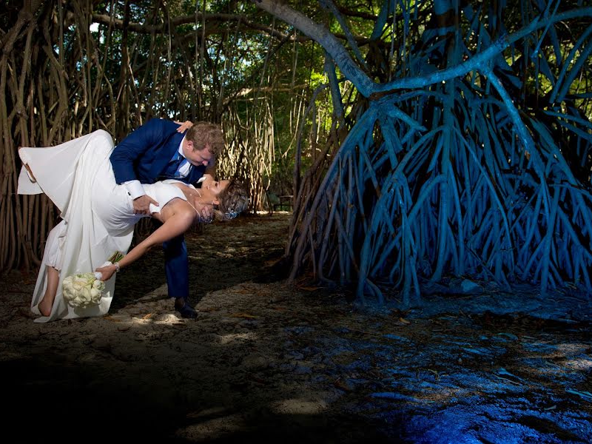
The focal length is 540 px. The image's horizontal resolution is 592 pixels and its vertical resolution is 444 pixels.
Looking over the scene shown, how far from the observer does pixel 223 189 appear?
283cm

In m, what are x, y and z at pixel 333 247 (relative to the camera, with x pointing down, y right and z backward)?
(0.18, 0.26, -3.76)

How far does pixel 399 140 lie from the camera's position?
363 cm

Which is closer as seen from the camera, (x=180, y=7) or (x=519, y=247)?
(x=519, y=247)

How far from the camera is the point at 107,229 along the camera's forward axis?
8.91ft

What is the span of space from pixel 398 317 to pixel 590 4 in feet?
11.6

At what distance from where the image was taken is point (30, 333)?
2.42m

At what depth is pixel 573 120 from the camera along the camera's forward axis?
3710 millimetres

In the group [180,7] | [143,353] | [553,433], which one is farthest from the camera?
[180,7]

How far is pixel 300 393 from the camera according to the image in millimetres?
1849

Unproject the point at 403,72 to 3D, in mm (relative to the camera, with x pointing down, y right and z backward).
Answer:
(-1008, 725, -3633)

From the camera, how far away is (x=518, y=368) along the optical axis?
7.12 feet

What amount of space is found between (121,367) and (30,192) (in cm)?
127

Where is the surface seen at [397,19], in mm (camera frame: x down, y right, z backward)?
(-1644, 827, -4385)

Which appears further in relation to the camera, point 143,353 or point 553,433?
point 143,353

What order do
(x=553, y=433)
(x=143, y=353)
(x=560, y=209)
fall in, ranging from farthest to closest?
(x=560, y=209)
(x=143, y=353)
(x=553, y=433)

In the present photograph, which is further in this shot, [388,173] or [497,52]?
[388,173]

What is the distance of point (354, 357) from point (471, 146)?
203 centimetres

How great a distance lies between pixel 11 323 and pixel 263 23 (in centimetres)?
541

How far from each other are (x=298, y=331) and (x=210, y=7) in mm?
6385

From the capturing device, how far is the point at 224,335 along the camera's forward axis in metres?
2.52

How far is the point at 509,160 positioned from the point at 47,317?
127 inches

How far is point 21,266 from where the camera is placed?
3.76m
